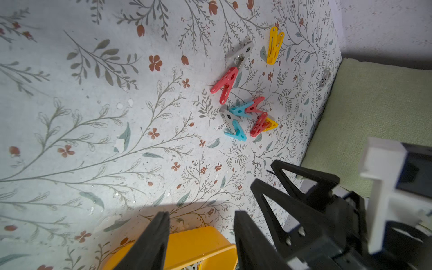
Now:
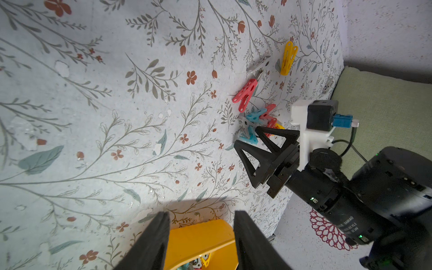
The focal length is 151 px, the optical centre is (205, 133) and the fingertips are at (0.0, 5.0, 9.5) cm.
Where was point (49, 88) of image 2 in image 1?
out of view
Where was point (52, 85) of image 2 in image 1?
out of view
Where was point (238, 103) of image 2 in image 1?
[218, 94]
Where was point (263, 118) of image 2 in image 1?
[251, 112]
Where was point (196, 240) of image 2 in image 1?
[181, 249]
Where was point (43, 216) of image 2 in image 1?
out of view
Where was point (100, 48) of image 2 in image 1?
[27, 23]
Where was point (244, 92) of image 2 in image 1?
[223, 82]
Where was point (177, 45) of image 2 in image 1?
[133, 24]
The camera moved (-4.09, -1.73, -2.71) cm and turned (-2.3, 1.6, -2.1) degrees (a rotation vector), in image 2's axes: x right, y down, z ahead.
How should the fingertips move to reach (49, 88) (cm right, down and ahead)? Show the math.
Same point in image 1: out of view, so can't triangulate
Depth by eye ≈ 12.2 cm
Right of the camera = (x − centre x) × depth / focal length = (49 − 205) × 12.2 / 151 = -12.6 cm
Down from the camera = (y − centre y) × depth / focal length = (88 − 133) × 12.2 / 151 = -3.6 cm
From the fingertips = (right, down, depth) − fingertips = (-12.6, -3.6, 12.2) − (0.0, 5.0, 9.5) = (-12.6, -8.6, 2.7) cm
Would the fingertips close on that exact spot? no
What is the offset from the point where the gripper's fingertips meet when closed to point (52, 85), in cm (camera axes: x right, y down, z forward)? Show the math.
Same point in image 1: out of view, so can't triangulate
Depth by eye ≈ 12.3 cm
Right of the camera ≈ -12.4 cm
Down from the camera ≈ -3.7 cm
From the fingertips = (right, down, depth) − fingertips = (-12.4, -3.7, 12.3) − (0.0, 5.0, 9.5) = (-12.4, -8.7, 2.8) cm
Would the fingertips close on that exact spot? no
